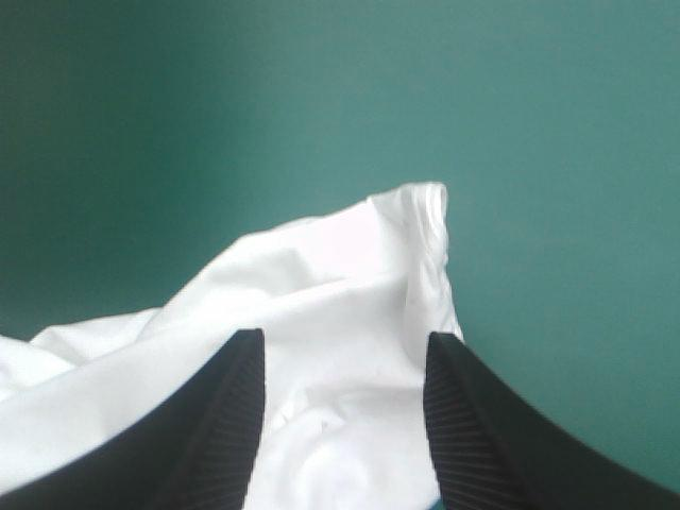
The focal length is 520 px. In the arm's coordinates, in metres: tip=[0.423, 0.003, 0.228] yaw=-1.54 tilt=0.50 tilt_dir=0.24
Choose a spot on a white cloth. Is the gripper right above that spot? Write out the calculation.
White cloth: at (345, 289)
Where the gripper would land: (369, 332)
Error right in the image: about -0.010 m
Error up in the image: about 0.019 m
Image right, in the arm's axes = (cos(yaw), sin(yaw)) = (cos(-1.54), sin(-1.54)) = (0.031, -1.000)
Image up, in the arm's axes = (-sin(yaw), cos(yaw)) = (1.000, 0.031)
Move = error right * image right + error up * image up = -0.010 * (0.031, -1.000) + 0.019 * (1.000, 0.031) = (0.019, 0.011) m
Goal = tip + move = (0.423, 0.003) + (0.019, 0.011) = (0.442, 0.014) m
Length of the move = sqrt(0.019^2 + 0.011^2) = 0.022 m
Lined up (within 0.02 m)? 0.022 >= 0.02, so no
